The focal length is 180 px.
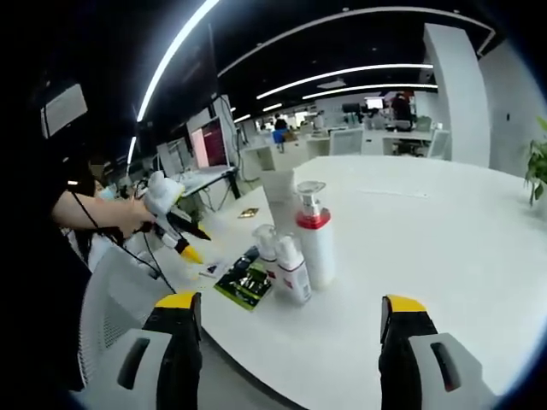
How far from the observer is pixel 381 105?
3.765 metres

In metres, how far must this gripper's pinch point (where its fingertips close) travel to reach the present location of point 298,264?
0.093

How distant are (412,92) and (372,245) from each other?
5637mm

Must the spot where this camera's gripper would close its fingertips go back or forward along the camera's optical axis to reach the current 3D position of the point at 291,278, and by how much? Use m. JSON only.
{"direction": "forward", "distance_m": 0.093}

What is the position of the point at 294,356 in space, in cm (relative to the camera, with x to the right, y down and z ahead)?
(1.4, 18.4, 17.3)

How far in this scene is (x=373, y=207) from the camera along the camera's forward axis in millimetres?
454

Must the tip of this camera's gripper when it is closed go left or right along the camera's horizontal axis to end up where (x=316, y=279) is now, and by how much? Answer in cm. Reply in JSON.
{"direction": "right", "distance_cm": 3.9}

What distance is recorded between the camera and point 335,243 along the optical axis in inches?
14.36

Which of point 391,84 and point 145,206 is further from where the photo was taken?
point 391,84

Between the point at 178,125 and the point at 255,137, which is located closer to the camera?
the point at 178,125

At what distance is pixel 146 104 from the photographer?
7.665 ft

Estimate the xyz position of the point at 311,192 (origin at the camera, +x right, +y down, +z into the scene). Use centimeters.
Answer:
(3.3, -2.3, 20.9)

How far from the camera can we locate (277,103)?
188.52 inches

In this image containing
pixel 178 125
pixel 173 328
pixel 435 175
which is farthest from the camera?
pixel 178 125

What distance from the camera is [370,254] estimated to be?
307mm

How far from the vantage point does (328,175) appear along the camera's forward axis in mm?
795

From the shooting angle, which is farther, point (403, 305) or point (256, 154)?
point (256, 154)

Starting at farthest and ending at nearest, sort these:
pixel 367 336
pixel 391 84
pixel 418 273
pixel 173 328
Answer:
pixel 391 84
pixel 418 273
pixel 367 336
pixel 173 328

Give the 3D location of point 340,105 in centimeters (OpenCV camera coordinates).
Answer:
(168.5, -315.3, 444.6)

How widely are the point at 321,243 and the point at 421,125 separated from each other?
399.2cm

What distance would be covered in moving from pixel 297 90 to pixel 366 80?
7.019 feet

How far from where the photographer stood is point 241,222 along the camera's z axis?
0.557 m

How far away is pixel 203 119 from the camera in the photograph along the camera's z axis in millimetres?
3434

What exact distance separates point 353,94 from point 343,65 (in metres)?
1.074

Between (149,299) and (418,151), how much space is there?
3484 mm

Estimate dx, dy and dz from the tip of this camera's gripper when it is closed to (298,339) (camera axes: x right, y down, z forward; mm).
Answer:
(9, 116, 69)

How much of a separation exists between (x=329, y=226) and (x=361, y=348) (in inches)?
6.69
